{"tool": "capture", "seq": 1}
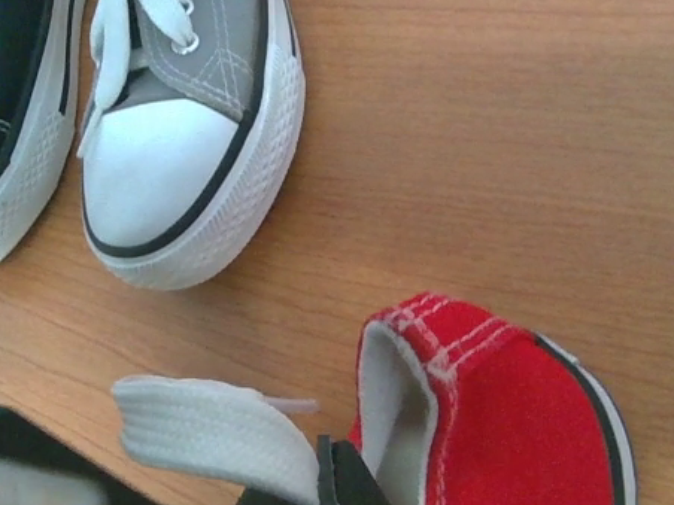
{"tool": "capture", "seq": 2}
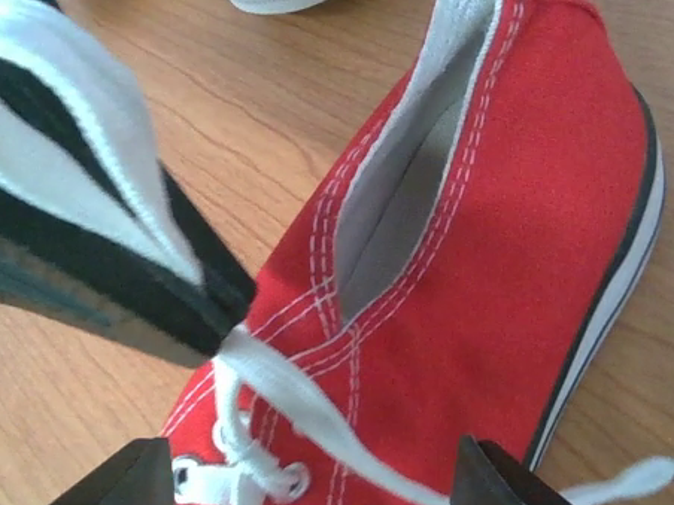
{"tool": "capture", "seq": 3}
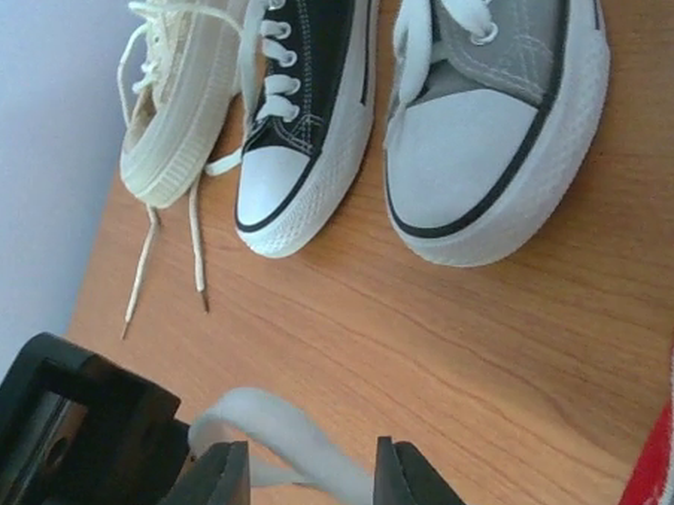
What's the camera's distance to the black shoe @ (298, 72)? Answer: 30.7cm.
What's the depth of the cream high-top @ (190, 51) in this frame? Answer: 41.8cm.
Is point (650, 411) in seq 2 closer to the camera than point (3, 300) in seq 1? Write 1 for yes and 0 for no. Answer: 1
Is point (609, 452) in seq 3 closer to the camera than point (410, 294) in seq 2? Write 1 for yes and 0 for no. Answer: 0
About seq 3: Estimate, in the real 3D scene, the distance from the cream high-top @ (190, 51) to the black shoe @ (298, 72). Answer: 14.9cm.
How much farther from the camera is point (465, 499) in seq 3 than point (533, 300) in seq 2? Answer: 9.8cm.
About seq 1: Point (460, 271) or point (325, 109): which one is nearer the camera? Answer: Point (460, 271).
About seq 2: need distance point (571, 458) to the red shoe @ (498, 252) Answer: 5.7cm.
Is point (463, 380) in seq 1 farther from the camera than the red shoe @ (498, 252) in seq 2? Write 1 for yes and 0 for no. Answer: 0
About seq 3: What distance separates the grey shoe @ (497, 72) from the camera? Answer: 20.0cm.
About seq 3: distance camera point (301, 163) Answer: 29.4cm.
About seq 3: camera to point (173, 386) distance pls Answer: 42.2cm.
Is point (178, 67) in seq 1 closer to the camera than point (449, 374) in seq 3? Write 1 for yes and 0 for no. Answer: 1
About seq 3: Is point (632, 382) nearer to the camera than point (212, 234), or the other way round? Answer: Point (632, 382).
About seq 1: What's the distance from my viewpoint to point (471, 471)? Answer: 11.3cm.
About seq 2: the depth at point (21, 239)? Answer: 6.3cm.
